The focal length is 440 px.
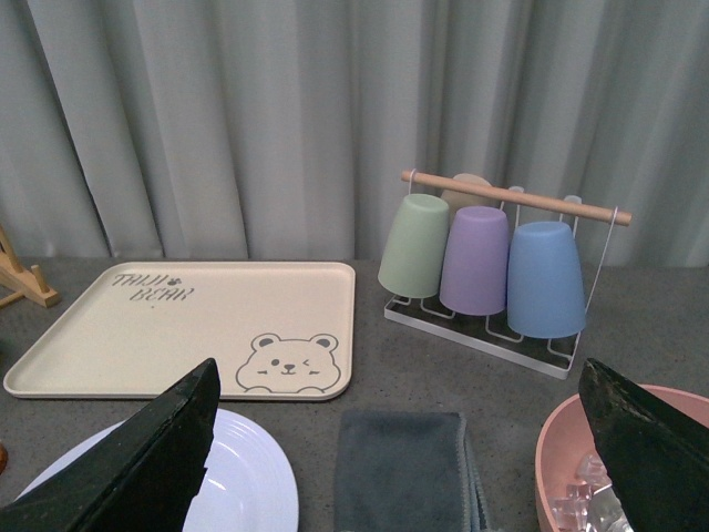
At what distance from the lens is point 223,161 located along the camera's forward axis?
2.062ft

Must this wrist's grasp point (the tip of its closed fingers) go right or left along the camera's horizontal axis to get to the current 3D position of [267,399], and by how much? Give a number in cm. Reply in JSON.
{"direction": "left", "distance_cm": 9.9}

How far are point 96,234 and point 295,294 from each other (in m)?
0.353

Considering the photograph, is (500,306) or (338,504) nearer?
(338,504)

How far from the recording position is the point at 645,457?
8.0 centimetres

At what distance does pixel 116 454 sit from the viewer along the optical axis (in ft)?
0.227

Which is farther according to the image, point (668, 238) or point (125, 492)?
point (668, 238)

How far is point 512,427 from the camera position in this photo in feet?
1.397

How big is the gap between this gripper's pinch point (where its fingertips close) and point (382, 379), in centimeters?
39.7

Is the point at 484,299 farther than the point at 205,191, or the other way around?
the point at 205,191

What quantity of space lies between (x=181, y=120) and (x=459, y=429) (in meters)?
0.512

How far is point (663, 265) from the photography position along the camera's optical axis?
0.710 metres

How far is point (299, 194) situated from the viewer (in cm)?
65.6

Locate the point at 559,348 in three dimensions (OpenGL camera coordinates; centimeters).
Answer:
(23.7, -8.9, -50.8)

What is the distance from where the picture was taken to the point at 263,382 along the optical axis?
1.576 feet

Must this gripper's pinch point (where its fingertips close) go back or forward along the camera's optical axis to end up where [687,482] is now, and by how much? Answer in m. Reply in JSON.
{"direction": "back", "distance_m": 0.029}

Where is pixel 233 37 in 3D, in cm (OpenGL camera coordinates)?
(-15.5, 29.8, -55.7)

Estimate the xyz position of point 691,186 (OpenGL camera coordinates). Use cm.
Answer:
(49.9, 12.5, -64.7)

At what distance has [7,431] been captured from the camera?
436 mm

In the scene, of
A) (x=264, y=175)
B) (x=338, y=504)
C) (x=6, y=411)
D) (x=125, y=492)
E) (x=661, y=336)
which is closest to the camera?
(x=125, y=492)

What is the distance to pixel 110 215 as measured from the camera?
0.676m

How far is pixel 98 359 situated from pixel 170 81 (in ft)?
1.172

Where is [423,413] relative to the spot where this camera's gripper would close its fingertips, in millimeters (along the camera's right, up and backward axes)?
(57, -113, -317)

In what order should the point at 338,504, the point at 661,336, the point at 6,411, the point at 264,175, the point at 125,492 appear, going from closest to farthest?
the point at 125,492 → the point at 338,504 → the point at 6,411 → the point at 661,336 → the point at 264,175

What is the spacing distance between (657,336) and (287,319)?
0.466 m

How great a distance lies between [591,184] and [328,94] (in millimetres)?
422

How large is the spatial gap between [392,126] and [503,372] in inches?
14.01
